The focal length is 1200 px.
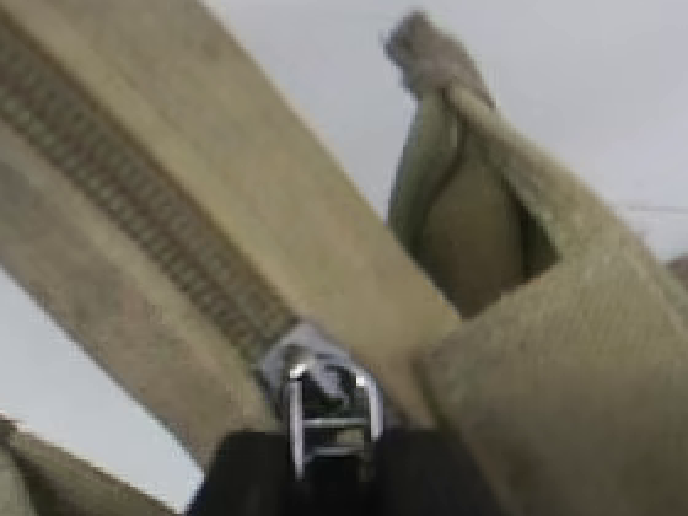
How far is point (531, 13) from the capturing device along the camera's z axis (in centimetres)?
37.3

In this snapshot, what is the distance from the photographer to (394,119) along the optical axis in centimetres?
36.8

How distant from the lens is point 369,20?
38.0 centimetres

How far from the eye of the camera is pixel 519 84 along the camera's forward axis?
1.199 feet

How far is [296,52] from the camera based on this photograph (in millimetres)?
381

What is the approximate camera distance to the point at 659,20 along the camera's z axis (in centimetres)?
36.6

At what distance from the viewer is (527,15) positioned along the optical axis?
37.3cm

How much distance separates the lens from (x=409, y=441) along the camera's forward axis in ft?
0.369

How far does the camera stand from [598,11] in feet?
1.213
